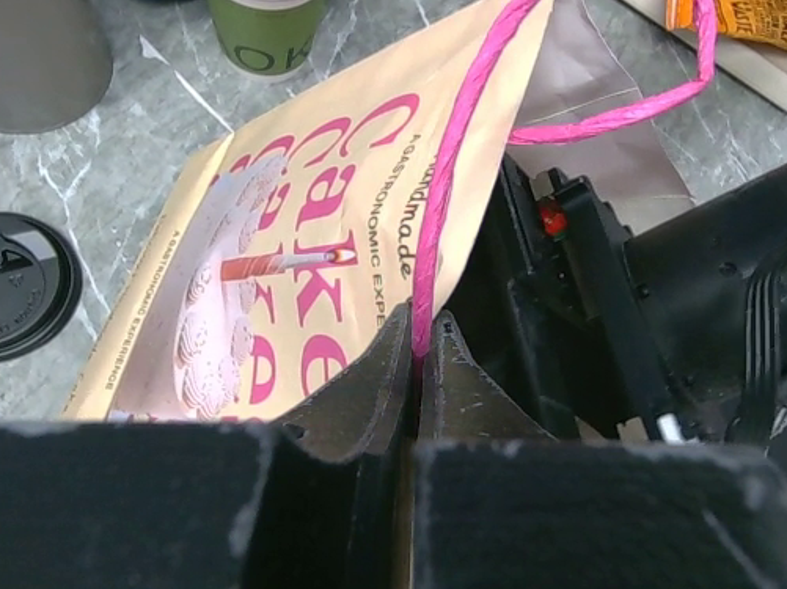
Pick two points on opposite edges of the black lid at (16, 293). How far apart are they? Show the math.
Actual size: about 8.4 cm
Opposite edges: (16, 214), (16, 357)
Apparent size = 357 - 214 = 143 px
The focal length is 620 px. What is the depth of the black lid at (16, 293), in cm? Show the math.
Depth = focal length * actual size / apparent size = 620 * 8.4 / 143 = 36.4 cm
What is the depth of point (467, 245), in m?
0.141
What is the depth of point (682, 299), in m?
0.169
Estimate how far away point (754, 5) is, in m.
0.539
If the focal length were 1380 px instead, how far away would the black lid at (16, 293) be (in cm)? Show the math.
Depth = focal length * actual size / apparent size = 1380 * 8.4 / 143 = 81.1 cm
